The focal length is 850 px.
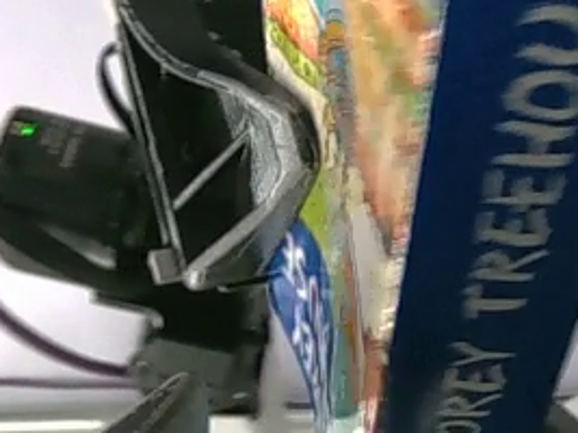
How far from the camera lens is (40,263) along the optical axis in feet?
1.203

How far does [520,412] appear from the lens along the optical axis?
0.100 m

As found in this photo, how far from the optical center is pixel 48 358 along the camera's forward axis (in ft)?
3.051

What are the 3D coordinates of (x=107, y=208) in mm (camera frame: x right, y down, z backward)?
(-71, -3, -345)

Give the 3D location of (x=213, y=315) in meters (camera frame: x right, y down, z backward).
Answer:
(-0.033, 0.044, -0.380)

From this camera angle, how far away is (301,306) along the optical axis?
210mm

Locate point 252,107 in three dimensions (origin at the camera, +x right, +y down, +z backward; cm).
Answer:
(-0.8, -2.6, -20.8)

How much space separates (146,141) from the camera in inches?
10.96

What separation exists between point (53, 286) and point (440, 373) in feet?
2.704

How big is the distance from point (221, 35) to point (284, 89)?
8.8cm

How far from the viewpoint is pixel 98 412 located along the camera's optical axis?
930mm

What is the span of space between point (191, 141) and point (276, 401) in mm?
229

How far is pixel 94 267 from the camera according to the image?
367 millimetres

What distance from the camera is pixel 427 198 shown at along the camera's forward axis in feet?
0.271

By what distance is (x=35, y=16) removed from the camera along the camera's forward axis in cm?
73.4
